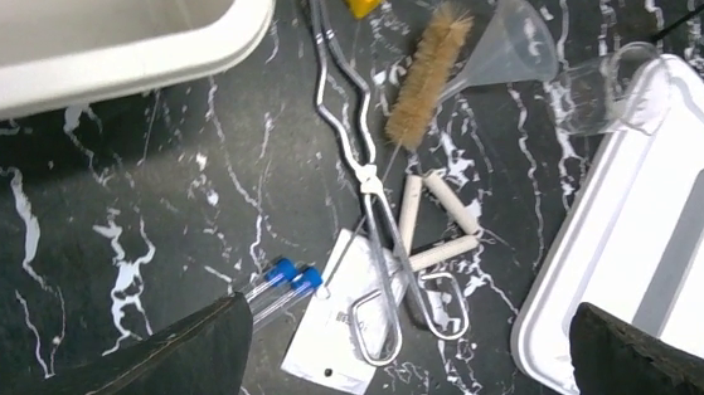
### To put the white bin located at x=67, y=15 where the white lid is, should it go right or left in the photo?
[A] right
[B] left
A

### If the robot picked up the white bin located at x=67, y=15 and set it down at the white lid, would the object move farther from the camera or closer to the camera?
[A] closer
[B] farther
B

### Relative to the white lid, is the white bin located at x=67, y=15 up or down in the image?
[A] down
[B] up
B

